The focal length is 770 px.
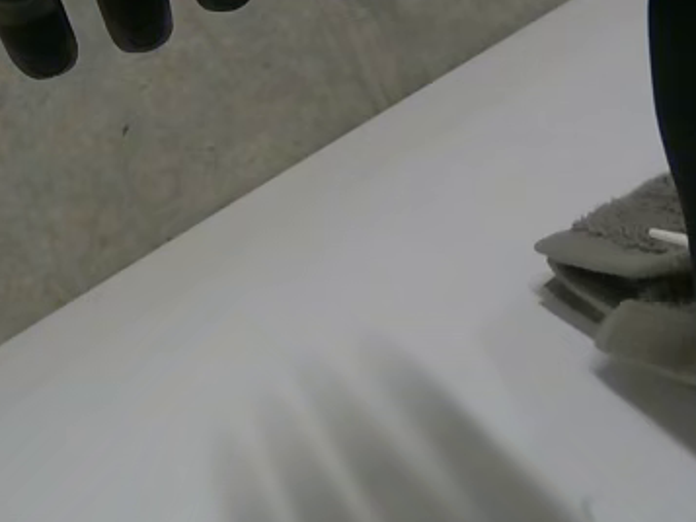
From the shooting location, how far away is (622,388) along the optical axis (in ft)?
0.77

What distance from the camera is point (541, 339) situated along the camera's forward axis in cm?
27.9

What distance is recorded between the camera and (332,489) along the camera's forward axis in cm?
26.3

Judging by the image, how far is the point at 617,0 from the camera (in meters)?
0.64

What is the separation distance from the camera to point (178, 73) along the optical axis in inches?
25.40

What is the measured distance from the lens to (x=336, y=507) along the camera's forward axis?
0.25 meters

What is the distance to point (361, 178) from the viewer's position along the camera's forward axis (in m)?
0.55

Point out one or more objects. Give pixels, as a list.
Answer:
- towel (605,248)
- white tag (669,238)

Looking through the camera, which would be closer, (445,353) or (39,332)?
(445,353)

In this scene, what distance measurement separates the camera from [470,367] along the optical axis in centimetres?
28.6

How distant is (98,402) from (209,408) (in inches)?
4.25

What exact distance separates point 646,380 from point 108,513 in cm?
22.7

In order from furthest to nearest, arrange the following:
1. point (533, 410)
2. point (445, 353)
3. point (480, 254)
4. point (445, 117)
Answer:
point (445, 117)
point (480, 254)
point (445, 353)
point (533, 410)

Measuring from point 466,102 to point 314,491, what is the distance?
399 mm

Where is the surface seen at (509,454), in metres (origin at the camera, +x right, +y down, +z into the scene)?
(0.050, 0.060, 0.234)

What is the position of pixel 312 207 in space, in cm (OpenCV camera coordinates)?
(-2.5, -3.8, 55.1)

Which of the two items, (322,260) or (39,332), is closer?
(322,260)

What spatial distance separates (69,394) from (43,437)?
0.04m
